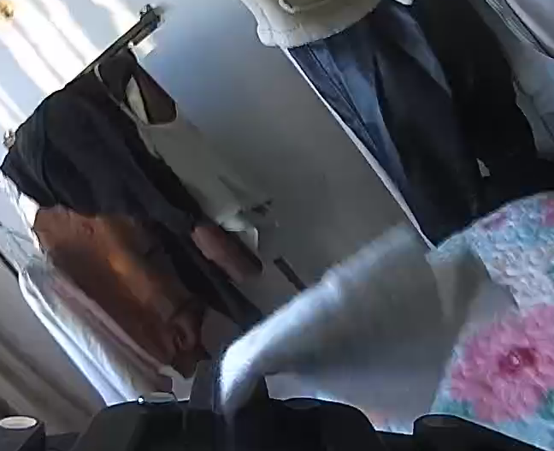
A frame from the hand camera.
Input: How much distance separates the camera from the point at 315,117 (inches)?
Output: 56 in
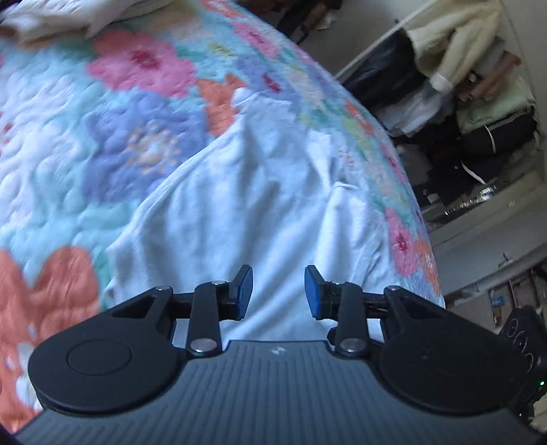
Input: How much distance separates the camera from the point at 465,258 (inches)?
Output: 97 in
